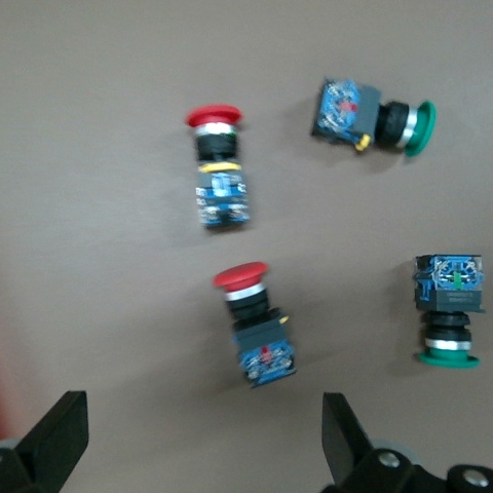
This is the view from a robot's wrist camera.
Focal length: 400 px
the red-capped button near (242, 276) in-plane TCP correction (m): 0.018 right, then 0.037 up
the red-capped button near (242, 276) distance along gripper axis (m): 0.101
